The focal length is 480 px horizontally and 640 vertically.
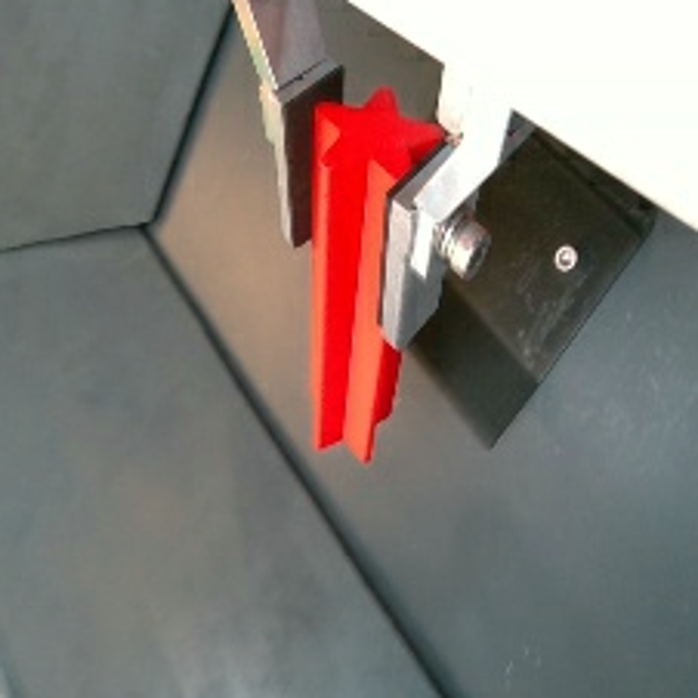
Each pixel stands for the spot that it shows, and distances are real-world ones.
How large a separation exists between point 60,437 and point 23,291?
0.112m

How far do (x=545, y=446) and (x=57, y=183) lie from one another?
394 mm

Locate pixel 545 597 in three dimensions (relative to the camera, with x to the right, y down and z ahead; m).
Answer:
(0.109, 0.104, 0.268)

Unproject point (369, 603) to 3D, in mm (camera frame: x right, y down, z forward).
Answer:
(13, 124, 311)

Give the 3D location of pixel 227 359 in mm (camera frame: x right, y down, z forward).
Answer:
(-96, 6, 379)

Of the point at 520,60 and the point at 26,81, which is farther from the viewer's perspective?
the point at 26,81

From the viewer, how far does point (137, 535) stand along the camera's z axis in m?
0.323

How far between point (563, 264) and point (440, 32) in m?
0.193

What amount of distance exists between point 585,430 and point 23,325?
41.0 cm

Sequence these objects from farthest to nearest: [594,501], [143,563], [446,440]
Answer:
[143,563], [446,440], [594,501]

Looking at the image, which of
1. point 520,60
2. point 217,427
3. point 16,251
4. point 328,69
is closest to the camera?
point 520,60

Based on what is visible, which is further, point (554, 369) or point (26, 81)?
point (26, 81)

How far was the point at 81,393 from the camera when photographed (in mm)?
359

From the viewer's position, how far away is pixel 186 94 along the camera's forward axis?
367 millimetres

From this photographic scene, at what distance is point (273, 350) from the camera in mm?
354

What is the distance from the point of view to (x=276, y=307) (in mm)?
350

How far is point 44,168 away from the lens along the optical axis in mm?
381

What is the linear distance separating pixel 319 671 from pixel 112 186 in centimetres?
32.2

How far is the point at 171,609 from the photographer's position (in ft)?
1.008

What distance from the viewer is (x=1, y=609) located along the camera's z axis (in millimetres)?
306

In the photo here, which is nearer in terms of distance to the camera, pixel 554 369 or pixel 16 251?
pixel 554 369

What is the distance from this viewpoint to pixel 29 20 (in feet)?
1.110

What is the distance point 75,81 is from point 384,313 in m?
0.348
